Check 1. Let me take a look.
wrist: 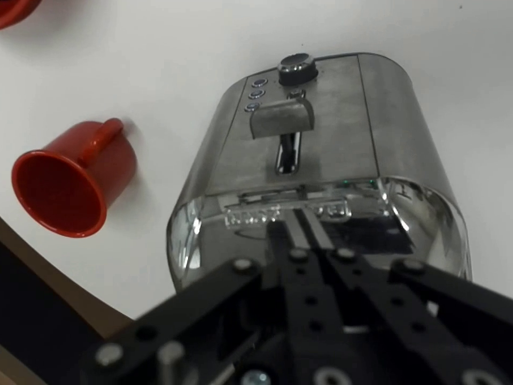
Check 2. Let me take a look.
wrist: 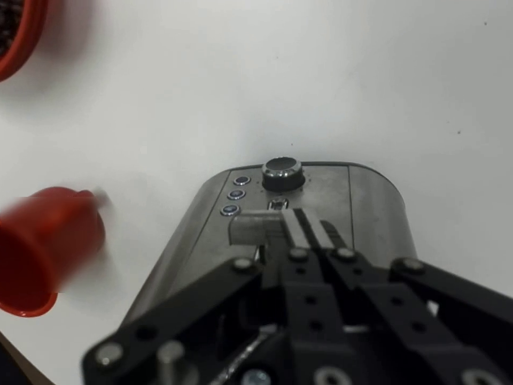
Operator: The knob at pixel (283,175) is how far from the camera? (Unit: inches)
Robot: Around 9.7 in.
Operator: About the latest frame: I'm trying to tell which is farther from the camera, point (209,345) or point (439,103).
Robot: Point (439,103) is the farther one.
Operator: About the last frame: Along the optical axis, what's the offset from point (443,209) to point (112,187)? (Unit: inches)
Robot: Looks like 2.1 in.
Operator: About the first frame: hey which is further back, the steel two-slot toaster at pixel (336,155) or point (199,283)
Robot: I think the steel two-slot toaster at pixel (336,155).
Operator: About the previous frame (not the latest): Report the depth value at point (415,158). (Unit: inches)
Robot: 7.7 in.
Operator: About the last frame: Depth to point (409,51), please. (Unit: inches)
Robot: Roughly 10.2 in.
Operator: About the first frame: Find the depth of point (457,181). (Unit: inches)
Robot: That's 14.0 in.
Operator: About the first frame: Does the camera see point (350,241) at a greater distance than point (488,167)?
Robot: No
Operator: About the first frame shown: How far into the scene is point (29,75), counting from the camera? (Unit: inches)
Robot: Roughly 14.7 in.
